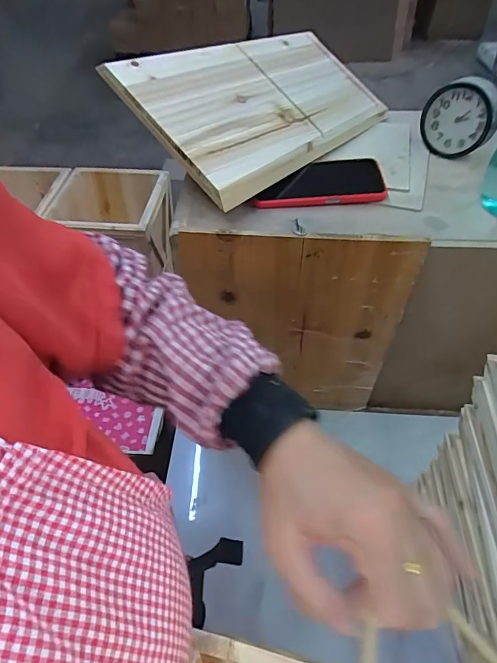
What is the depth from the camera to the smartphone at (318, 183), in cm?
53.9
